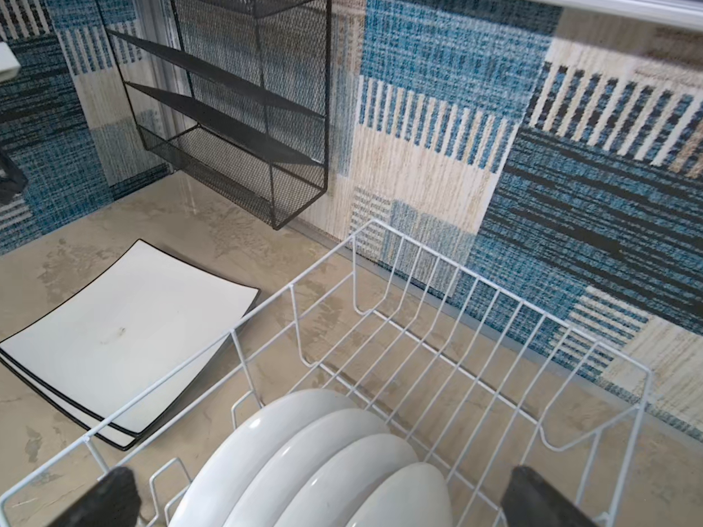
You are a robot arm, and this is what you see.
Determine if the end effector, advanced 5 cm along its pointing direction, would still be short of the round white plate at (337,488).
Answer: yes
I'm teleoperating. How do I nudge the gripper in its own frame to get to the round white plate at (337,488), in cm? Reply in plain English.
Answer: Measured from the fingertips in the end effector's frame, the round white plate at (337,488) lies 1.0 cm right, 11.1 cm down and 8.1 cm forward.
